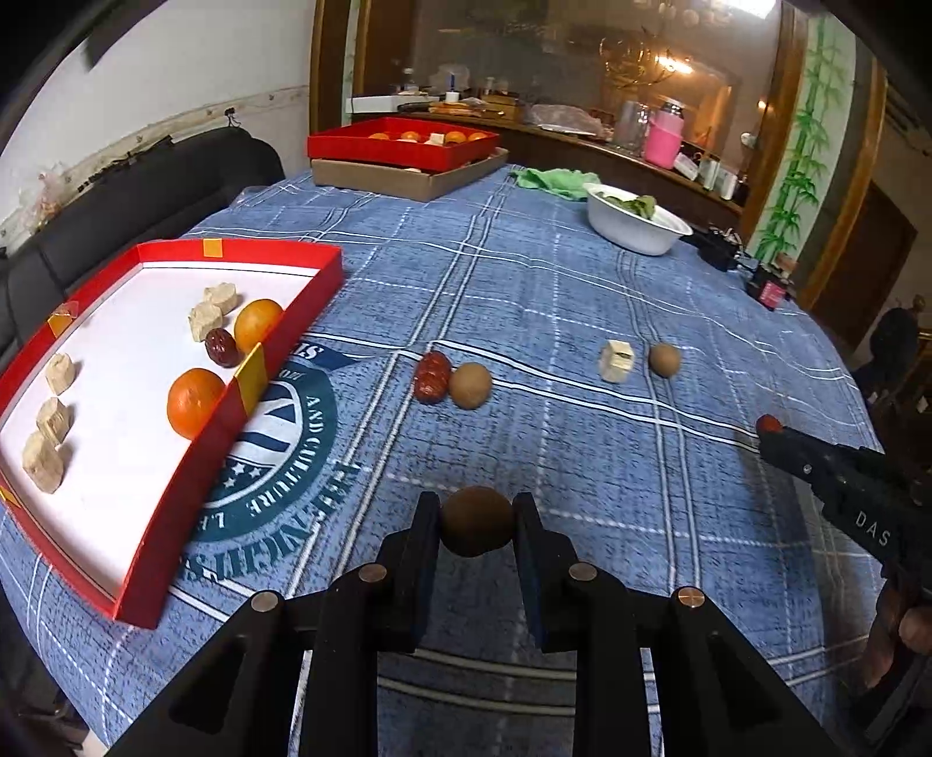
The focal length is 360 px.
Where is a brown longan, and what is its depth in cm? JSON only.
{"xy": [476, 529], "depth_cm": 10.6}
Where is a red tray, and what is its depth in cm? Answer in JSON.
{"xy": [215, 452], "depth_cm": 13.4}
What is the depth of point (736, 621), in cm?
11.4
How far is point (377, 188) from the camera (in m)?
0.393
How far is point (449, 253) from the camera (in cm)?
29.3
